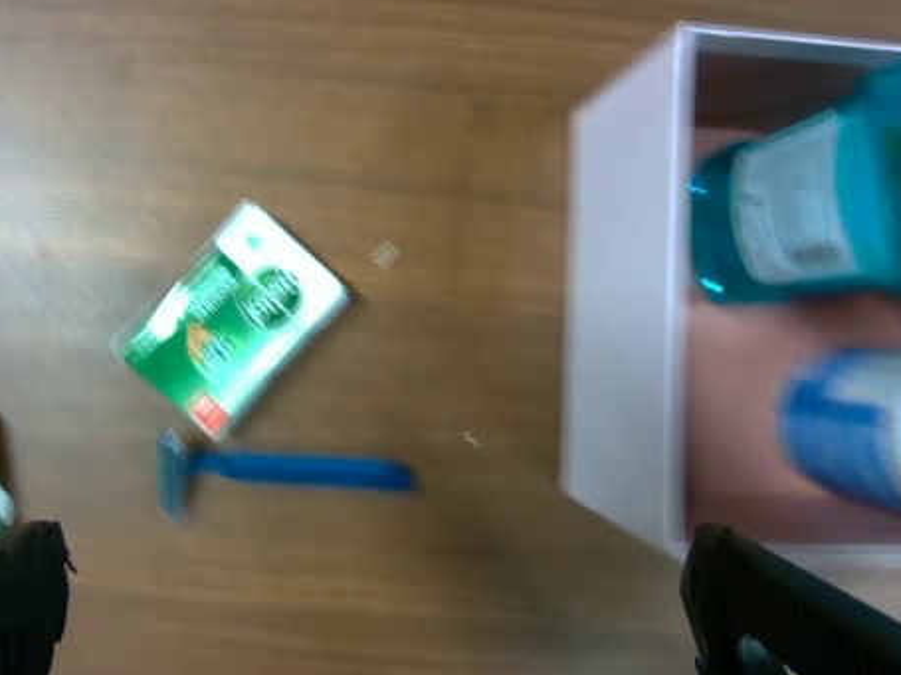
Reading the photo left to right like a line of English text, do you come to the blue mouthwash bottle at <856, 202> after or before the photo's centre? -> after
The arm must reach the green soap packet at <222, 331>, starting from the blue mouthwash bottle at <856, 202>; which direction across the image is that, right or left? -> left
